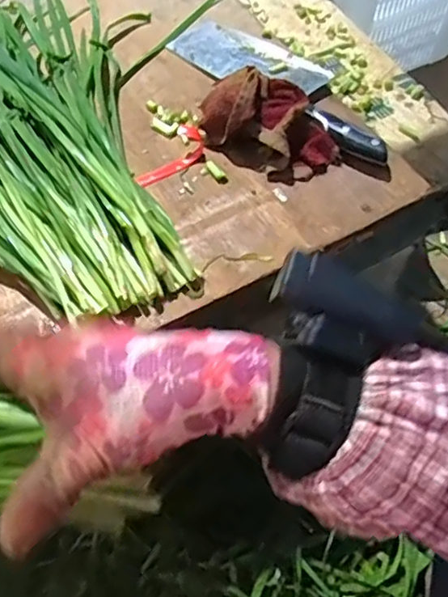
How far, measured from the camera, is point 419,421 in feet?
0.92

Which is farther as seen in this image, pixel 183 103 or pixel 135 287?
pixel 183 103

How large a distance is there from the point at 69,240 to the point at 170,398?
0.25m

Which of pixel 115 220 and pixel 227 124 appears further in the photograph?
pixel 227 124

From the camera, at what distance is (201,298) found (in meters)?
0.48

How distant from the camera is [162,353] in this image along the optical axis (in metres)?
0.28

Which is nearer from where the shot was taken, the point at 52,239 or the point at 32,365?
the point at 32,365

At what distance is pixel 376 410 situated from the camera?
0.905 feet

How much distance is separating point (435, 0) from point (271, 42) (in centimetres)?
64.7

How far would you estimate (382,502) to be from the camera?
0.922ft

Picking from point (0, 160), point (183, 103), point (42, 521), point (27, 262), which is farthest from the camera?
point (183, 103)

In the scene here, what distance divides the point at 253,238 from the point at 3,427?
0.29 metres

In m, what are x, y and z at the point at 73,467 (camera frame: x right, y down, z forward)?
(-0.067, 0.075, 0.271)

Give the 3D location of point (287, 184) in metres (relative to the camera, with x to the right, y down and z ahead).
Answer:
(0.058, -0.104, 0.544)

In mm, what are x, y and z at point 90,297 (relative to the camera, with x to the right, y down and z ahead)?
(-102, -1, 459)

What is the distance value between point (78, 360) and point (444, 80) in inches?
47.38

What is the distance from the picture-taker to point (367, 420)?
0.28 m

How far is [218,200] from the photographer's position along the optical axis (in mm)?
538

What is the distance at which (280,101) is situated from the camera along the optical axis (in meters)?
0.55

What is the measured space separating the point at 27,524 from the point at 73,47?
1.861 ft

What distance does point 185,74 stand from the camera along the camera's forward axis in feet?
2.06

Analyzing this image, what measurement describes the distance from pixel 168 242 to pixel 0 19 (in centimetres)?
39.8

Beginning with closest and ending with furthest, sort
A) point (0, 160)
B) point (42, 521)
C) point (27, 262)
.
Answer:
point (42, 521) → point (27, 262) → point (0, 160)
